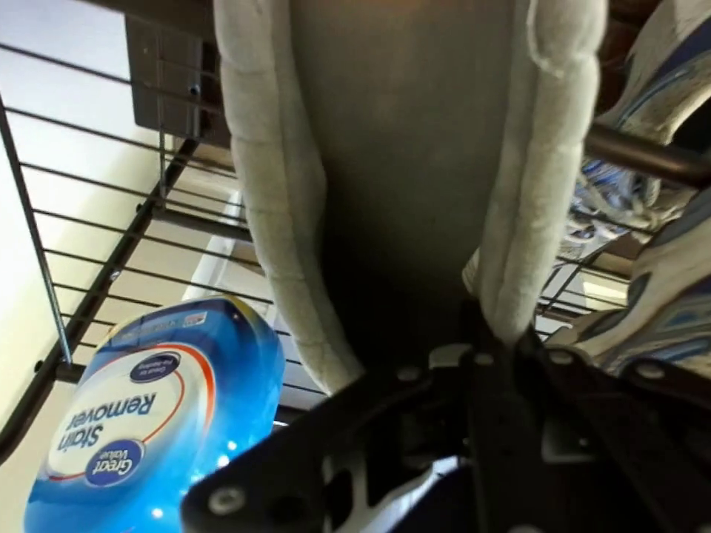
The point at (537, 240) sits 12 centimeters from the camera.
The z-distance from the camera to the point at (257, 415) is 29 centimeters.
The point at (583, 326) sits 29 centimeters from the camera.
